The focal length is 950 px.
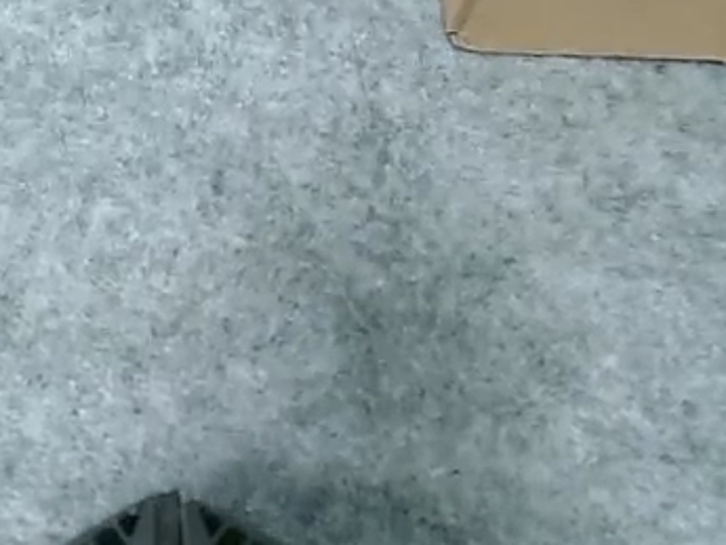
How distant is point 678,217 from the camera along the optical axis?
0.21 m

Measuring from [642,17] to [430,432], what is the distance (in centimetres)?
10.5

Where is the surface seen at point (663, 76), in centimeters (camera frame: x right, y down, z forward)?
(6.6, -4.3, 22.8)

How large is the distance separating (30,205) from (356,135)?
0.220 ft

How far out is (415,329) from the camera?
0.18 meters

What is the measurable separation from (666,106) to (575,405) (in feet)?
0.25

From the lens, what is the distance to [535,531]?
0.17 meters

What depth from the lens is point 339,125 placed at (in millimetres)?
199

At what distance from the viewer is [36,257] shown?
0.17m

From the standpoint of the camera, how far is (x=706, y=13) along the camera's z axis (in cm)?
22.1

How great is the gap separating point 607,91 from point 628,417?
75 millimetres

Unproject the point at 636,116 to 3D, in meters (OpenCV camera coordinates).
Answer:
(0.058, -0.033, 0.220)

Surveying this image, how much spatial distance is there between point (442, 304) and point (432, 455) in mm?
30

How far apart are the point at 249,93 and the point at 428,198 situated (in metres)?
0.04

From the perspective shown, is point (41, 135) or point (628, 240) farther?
point (628, 240)

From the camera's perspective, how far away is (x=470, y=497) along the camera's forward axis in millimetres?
170

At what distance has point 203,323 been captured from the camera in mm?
171

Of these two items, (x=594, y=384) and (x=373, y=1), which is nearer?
(x=594, y=384)

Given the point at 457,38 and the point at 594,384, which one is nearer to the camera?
the point at 594,384

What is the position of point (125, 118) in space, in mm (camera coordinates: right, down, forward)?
(-47, -30, 186)

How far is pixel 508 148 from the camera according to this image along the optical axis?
20.7 centimetres
